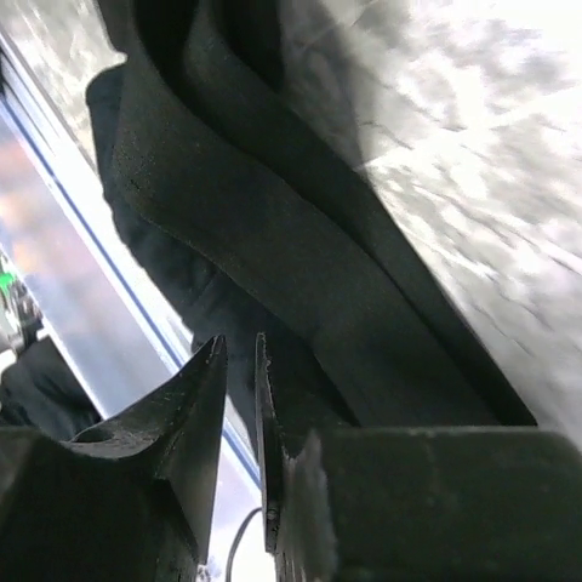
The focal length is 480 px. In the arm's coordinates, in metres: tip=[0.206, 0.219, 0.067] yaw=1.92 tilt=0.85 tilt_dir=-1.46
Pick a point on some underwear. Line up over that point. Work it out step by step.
Underwear: pixel (260, 230)
Going straight down, the gripper lands at: (285, 317)
Error right in the picture ≈ -0.015 m
Error up in the picture ≈ 0.027 m
Picture right, in the arm's axes = (cos(yaw), sin(yaw)) = (cos(1.92), sin(1.92)) = (-0.342, 0.940)
Picture up, in the arm's axes = (-sin(yaw), cos(yaw)) = (-0.940, -0.342)
Move = error right · picture right + error up · picture up = -0.015 · (-0.342, 0.940) + 0.027 · (-0.940, -0.342) = (-0.020, -0.023) m
Target = tip + move = (0.206, 0.219) + (-0.020, -0.023) = (0.186, 0.196) m
Length of the move = √((-0.020)² + (-0.023)²) = 0.030 m
Lined up before moving (within 0.02 m)? 0.030 ≥ 0.02, so no
